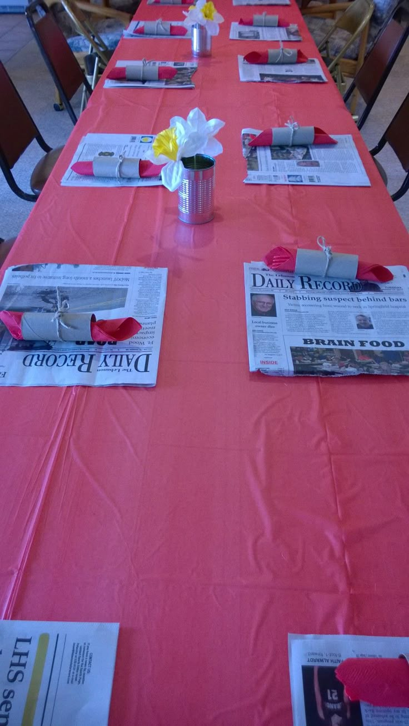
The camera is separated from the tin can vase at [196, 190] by 1.179m.
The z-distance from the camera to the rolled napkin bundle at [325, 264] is 1.093m.
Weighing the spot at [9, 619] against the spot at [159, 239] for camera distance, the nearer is the spot at [9, 619].
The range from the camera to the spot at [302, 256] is 1.094m.
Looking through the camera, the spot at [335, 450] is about 0.883m away.
